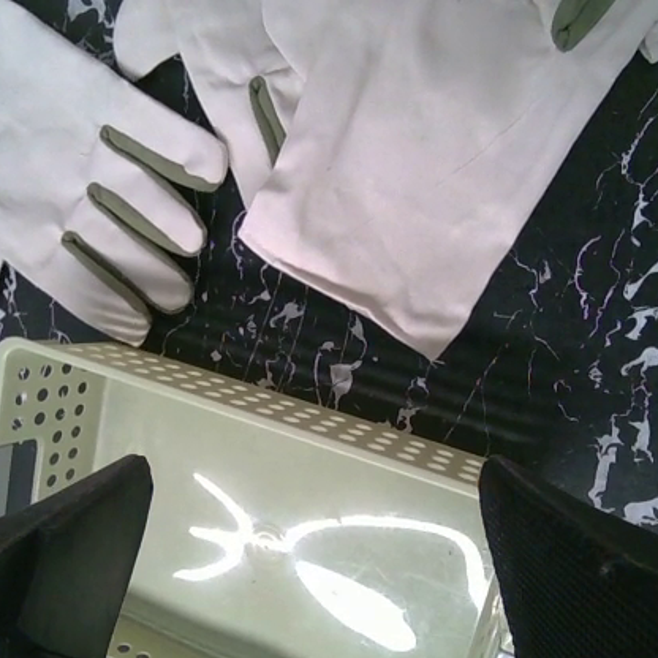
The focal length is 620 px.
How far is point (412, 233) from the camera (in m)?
0.319
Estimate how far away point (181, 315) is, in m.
0.382
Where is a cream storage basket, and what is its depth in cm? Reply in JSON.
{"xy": [312, 612], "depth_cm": 37.8}
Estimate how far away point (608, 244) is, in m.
0.301
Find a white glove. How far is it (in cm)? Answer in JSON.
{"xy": [421, 157], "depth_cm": 30.7}
